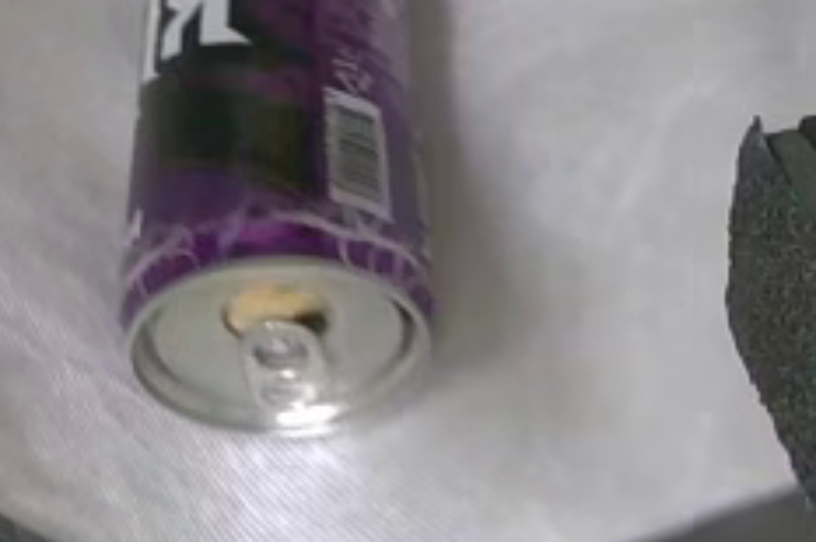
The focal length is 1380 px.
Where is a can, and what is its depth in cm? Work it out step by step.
Pixel: (260, 61)
Opposite edges: (138, 96), (408, 96)
Apparent size = 408 - 138 = 270 px
Actual size ~ 5.4 cm
Depth = focal length * actual size / apparent size = 1380 * 5.4 / 270 = 27.6 cm
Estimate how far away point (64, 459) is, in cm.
25.8
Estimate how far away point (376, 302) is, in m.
0.249
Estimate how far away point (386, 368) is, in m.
0.260
